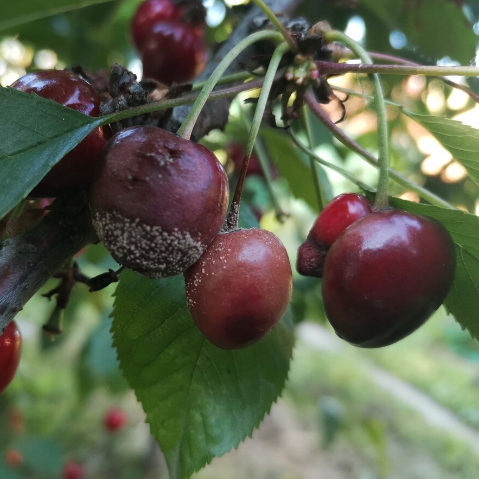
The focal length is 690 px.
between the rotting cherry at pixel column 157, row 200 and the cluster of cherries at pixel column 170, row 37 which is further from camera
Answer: the cluster of cherries
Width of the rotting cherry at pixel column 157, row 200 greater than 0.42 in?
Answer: yep
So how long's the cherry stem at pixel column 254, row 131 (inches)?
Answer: approximately 1.2 in
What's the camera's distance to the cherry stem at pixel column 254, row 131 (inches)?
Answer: approximately 4.2 in
